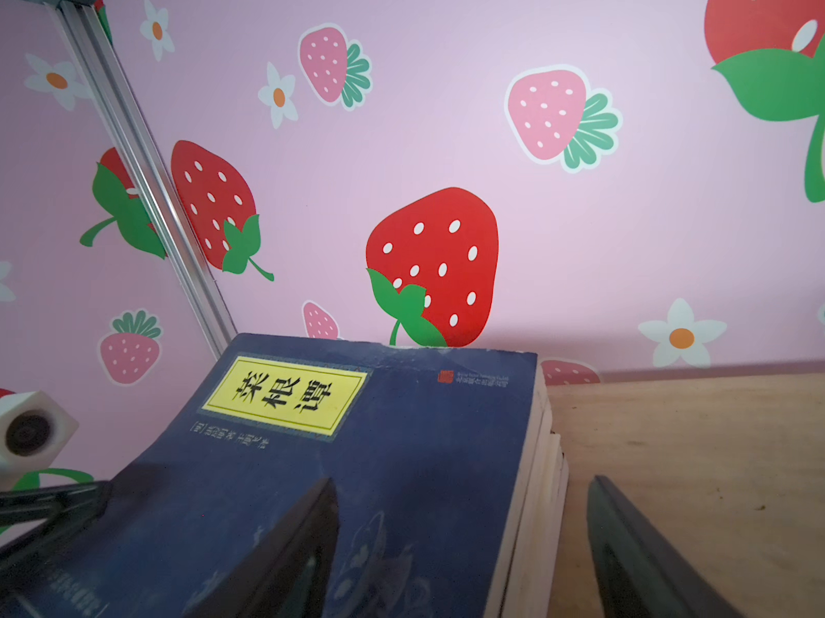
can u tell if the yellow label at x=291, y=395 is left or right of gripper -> left
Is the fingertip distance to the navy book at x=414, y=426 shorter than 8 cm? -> Yes
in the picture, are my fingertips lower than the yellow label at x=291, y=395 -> Yes
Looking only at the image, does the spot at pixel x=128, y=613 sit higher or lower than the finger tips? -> Lower
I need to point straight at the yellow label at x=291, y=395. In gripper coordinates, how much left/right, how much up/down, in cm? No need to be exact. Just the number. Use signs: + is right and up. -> -8, -3
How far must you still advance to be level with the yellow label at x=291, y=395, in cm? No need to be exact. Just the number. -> 7
